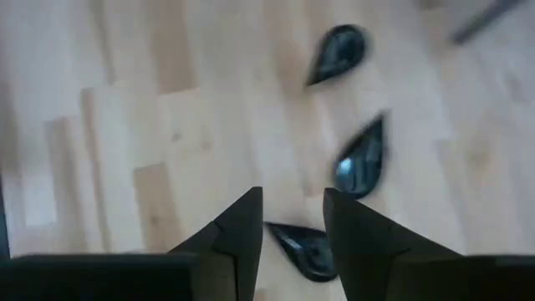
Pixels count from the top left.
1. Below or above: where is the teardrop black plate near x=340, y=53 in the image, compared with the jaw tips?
Above.
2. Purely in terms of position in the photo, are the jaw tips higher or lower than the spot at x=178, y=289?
Higher.
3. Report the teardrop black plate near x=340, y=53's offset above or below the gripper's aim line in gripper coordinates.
Up by 54 mm.
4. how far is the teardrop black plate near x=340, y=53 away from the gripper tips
About 228 mm.
